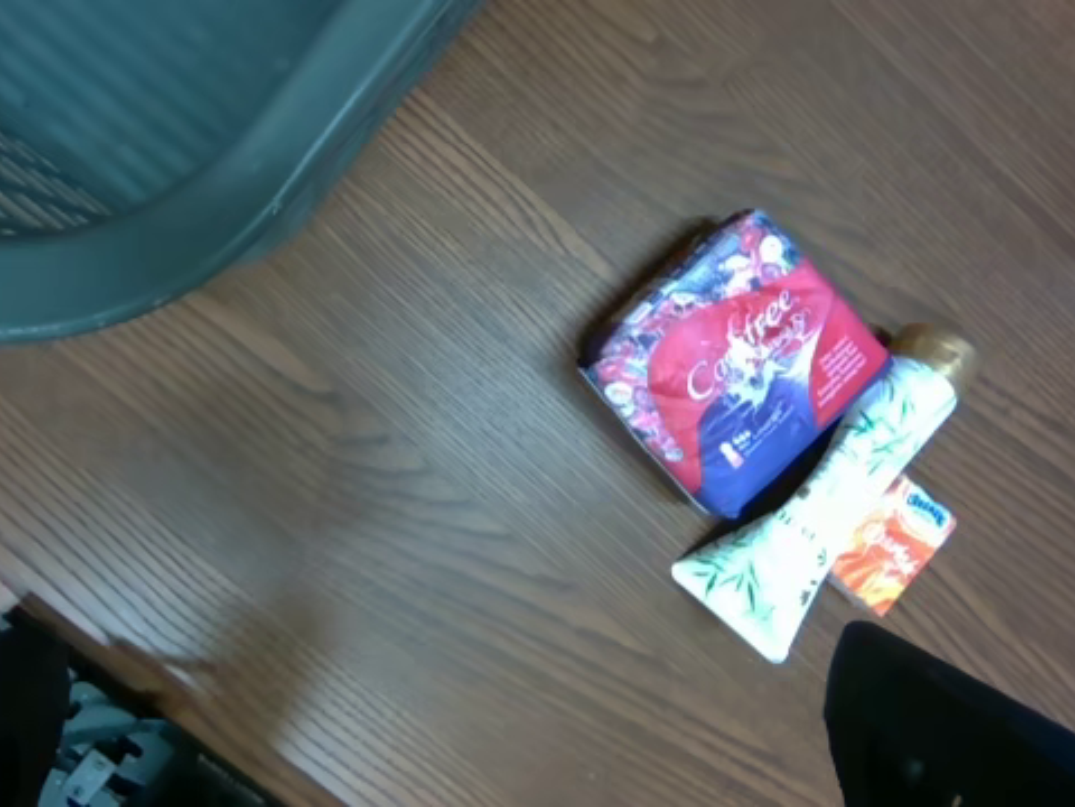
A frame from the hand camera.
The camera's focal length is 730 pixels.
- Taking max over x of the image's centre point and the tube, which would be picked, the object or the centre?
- the object
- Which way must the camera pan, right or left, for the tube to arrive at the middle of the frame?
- right
